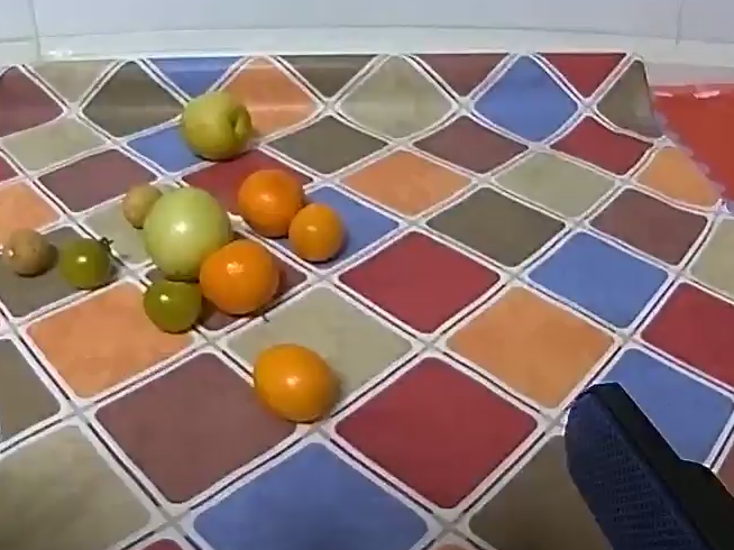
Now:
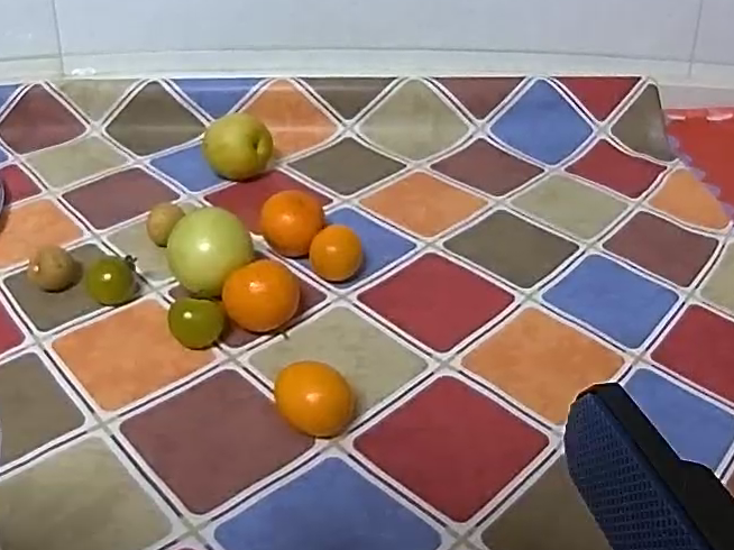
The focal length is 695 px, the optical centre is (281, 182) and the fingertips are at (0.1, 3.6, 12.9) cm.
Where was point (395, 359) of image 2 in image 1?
[378, 341]
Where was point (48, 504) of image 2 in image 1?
[26, 496]
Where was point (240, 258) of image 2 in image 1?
[218, 239]
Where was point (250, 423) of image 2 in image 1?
[230, 409]
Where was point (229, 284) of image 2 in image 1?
[206, 266]
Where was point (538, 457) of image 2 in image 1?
[526, 440]
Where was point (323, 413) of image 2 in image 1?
[303, 397]
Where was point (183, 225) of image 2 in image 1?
[160, 206]
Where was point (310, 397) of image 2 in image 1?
[289, 381]
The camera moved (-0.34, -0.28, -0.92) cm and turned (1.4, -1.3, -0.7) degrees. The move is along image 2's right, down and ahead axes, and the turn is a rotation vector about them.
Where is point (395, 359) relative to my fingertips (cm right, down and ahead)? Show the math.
In image 1: (378, 341)
Lens distortion: small
Without the rotation = (378, 341) rotated by (-1.4, 1.3, 0.7) degrees = (393, 361)
Shift in x = 393 - 395 = -2 px, too small to triangulate
Depth ≈ 34.2 cm
Right of the camera ≈ 5.8 cm
Down from the camera ≈ 9.0 cm
Offset = (right, down, depth) - fingertips = (5.8, 9.0, 34.2) - (0.1, 3.6, 12.9) = (5.7, 5.4, 21.3) cm
Between the fingers? no
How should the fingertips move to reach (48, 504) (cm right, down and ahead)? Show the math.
In image 1: (26, 496)
Lens distortion: too large to triangulate
Depth ≈ 26.4 cm
Right of the camera ≈ -10.0 cm
Down from the camera ≈ 13.9 cm
Offset = (right, down, depth) - fingertips = (-10.0, 13.9, 26.4) - (0.1, 3.6, 12.9) = (-10.1, 10.3, 13.5) cm
Between the fingers? no
